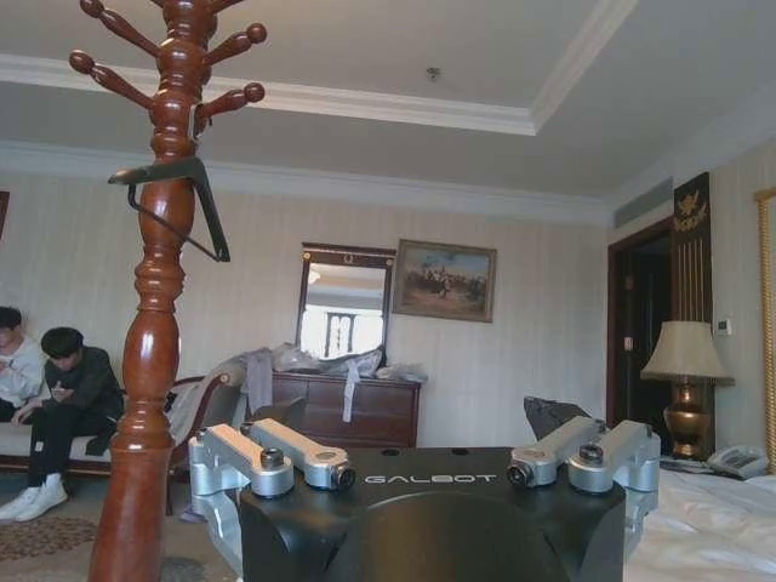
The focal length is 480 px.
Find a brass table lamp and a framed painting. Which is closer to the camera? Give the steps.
Brass table lamp: at (685, 358), depth ~ 250.4 cm
Framed painting: at (445, 281), depth ~ 392.2 cm
Depths: 250.4 < 392.2
Closer to the camera: brass table lamp
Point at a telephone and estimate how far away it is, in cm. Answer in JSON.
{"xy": [742, 461], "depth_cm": 217.1}
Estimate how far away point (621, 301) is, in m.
3.848
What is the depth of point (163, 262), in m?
0.752
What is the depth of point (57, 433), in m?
2.762
